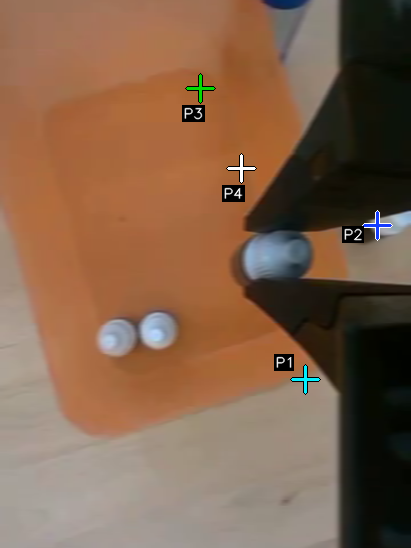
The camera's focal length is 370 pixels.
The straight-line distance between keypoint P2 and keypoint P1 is 9.5 cm.
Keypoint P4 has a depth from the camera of 22.1 cm.
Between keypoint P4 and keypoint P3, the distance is 5.4 cm.
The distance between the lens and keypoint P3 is 22.4 cm.
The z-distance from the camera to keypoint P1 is 21.3 cm.
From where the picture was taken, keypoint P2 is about 19.9 cm away.
